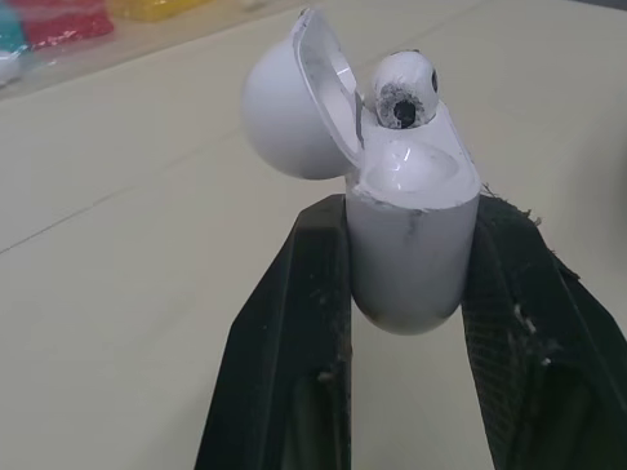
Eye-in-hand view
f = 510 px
measured depth of the earbud seen at (x=405, y=80): 7.8 centimetres.
width across the earbud seen at (x=405, y=80): 1.0 centimetres.
